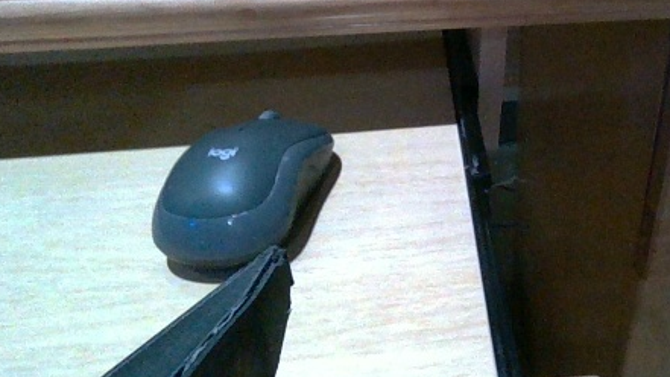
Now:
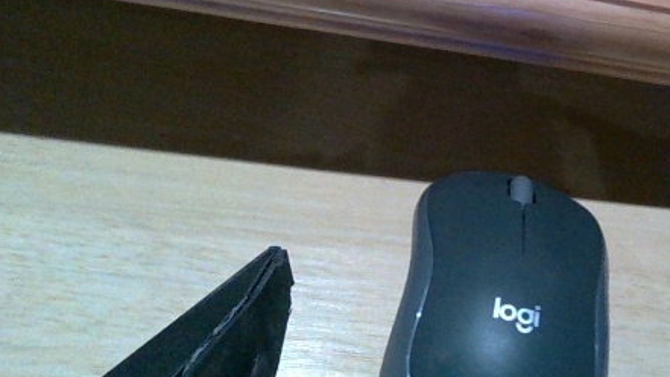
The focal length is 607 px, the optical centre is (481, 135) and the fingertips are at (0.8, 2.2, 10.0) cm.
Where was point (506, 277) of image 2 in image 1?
[224, 140]
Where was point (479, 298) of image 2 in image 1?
[204, 151]
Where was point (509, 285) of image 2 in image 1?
[224, 142]
